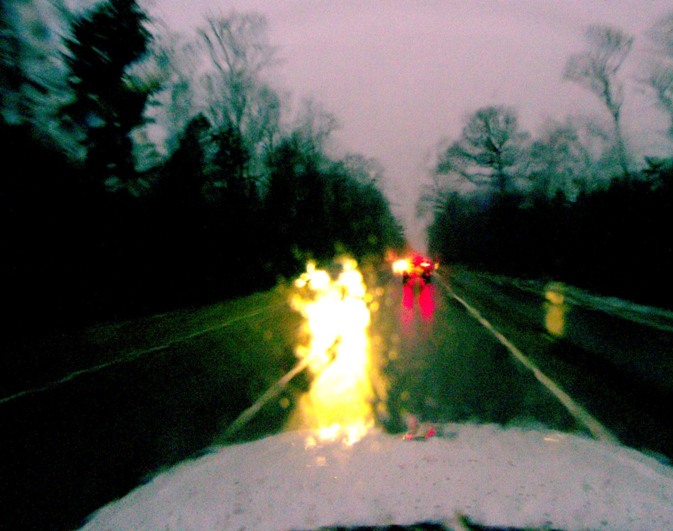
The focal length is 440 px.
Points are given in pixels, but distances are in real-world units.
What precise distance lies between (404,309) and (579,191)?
12.2m

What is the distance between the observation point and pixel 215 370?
663 centimetres

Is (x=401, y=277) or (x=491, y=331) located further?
(x=401, y=277)

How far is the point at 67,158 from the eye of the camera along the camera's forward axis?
16.0 meters

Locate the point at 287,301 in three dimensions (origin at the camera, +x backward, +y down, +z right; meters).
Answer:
(-17.75, 1.38, -1.75)

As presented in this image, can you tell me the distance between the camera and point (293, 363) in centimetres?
669

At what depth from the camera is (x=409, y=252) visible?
25.7 meters

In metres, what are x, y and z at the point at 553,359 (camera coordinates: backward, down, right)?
(-6.40, 1.44, 3.34)

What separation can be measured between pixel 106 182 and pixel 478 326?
46.8 ft

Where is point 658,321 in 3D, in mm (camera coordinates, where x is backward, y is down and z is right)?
(-9552, 1354, 7721)

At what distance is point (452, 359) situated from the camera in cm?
651

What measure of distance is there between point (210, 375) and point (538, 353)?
5.05 metres

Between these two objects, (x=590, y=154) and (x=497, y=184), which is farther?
(x=497, y=184)

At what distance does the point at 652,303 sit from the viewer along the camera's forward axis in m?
14.2

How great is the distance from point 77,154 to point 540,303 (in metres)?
15.4

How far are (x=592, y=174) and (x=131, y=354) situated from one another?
78.4ft

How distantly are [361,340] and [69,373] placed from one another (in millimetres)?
4437

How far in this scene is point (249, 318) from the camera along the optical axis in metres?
14.1

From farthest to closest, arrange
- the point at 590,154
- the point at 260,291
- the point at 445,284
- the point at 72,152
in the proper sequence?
the point at 260,291 → the point at 445,284 → the point at 590,154 → the point at 72,152

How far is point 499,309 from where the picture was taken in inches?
480

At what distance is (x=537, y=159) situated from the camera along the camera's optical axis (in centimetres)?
2472

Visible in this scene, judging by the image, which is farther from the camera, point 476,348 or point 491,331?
point 491,331

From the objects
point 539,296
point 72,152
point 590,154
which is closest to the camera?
point 539,296
